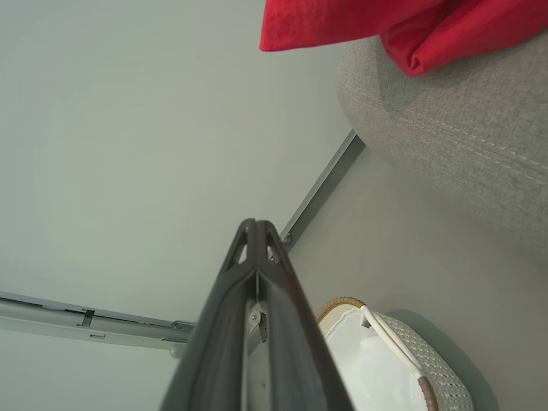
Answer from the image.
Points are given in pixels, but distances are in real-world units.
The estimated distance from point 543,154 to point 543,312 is 34.7 centimetres.
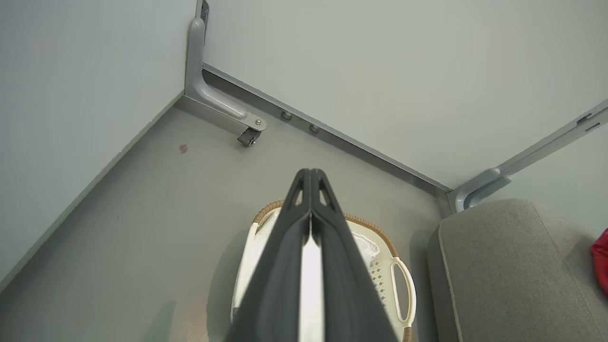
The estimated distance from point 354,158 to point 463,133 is 32.9 centimetres.
